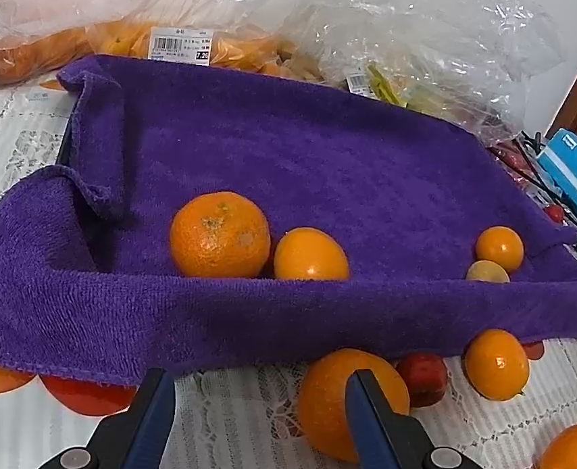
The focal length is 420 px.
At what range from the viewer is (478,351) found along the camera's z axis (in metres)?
0.18

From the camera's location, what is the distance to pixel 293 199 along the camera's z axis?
0.24 m

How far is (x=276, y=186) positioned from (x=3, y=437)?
7.72 inches

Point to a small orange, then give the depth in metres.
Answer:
[497,363], 0.172 metres

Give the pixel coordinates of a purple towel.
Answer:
(334, 169)

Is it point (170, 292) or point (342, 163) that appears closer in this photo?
point (170, 292)

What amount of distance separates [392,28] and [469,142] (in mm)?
125

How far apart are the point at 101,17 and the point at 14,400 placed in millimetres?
217

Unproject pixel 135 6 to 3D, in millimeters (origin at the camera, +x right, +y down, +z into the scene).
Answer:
(-91, -144, 217)

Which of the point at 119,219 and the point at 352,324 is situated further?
the point at 119,219

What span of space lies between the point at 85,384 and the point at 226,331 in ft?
0.18

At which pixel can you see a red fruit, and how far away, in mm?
(422, 379), 154 mm

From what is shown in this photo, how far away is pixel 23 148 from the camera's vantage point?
0.21 m

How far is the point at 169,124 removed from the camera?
267 millimetres

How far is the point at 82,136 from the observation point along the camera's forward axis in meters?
0.19

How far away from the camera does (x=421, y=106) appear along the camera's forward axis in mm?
364

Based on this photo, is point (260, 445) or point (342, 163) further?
point (342, 163)

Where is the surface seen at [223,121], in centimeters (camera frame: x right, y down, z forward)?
(-4.5, -8.2, 28.9)

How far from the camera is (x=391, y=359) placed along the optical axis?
0.17 metres

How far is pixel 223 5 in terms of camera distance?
301 mm
